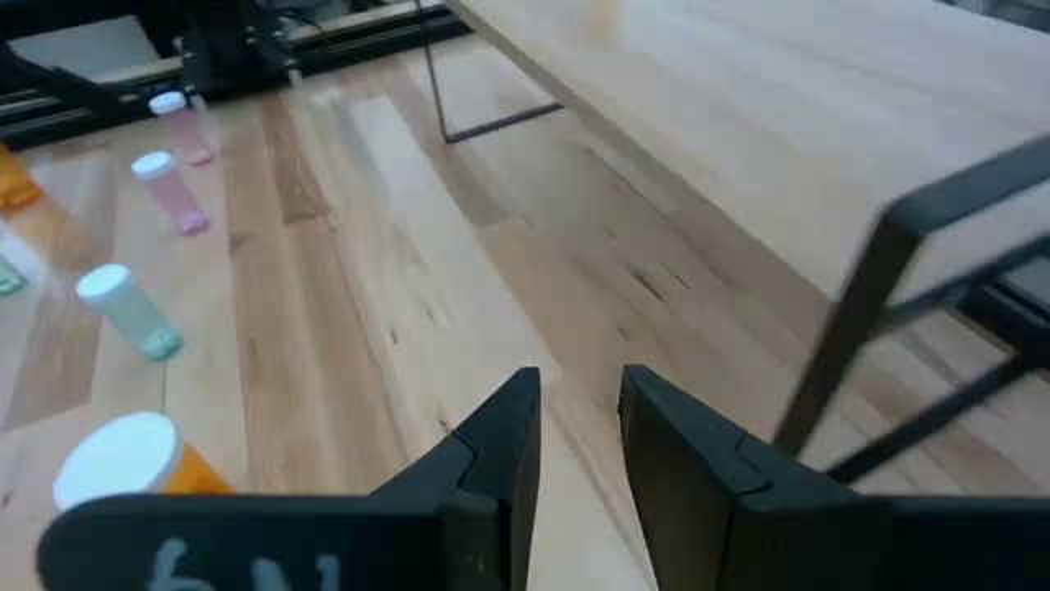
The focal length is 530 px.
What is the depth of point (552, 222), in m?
0.404
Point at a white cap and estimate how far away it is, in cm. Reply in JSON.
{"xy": [125, 458], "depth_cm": 21.3}
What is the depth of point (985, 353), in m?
0.293
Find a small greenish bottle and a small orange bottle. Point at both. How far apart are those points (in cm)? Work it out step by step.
Small greenish bottle: pixel (107, 288), depth ≈ 29.5 cm
Small orange bottle: pixel (20, 191), depth ≈ 47.3 cm
Difference across the image ≈ 24.0 cm
Depth difference = 47.3 - 29.5 = 17.8 cm
Distance = sqrt(difference across the image^2 + depth difference^2) = sqrt(24.0^2 + 17.8^2) = 29.9 cm
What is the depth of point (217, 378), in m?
0.324
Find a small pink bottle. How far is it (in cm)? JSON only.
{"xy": [155, 169], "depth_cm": 38.6}
